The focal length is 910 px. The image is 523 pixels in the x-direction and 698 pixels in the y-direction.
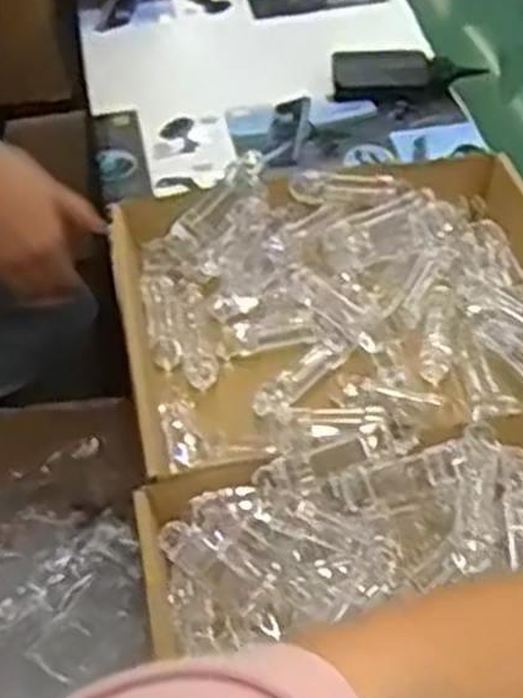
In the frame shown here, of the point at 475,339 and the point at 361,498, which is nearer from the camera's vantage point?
the point at 361,498

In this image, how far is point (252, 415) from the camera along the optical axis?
624 millimetres

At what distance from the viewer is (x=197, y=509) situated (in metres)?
0.524

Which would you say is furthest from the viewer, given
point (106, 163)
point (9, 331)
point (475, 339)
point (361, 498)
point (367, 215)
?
point (9, 331)

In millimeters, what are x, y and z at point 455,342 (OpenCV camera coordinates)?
(140, -3, 649)

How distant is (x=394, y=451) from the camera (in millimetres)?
517

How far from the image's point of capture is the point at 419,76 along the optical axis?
894mm

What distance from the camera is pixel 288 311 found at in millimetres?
673

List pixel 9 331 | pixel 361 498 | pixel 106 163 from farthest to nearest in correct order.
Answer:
1. pixel 9 331
2. pixel 106 163
3. pixel 361 498

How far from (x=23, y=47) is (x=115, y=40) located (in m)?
0.122

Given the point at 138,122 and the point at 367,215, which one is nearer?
the point at 367,215

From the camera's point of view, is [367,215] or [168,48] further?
[168,48]

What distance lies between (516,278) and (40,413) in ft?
1.349

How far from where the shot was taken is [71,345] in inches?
41.37

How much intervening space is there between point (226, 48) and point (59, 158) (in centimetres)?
29.6

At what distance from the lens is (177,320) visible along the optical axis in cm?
69.1

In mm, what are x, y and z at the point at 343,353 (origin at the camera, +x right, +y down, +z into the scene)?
(59, 5, 644)

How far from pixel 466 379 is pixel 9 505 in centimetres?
40.9

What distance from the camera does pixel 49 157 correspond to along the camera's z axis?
120.1cm

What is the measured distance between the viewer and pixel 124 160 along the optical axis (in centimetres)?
85.1

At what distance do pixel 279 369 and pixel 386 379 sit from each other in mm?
75

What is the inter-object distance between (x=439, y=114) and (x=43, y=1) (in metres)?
0.459

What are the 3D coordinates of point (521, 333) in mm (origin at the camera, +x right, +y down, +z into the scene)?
(182, -10, 626)
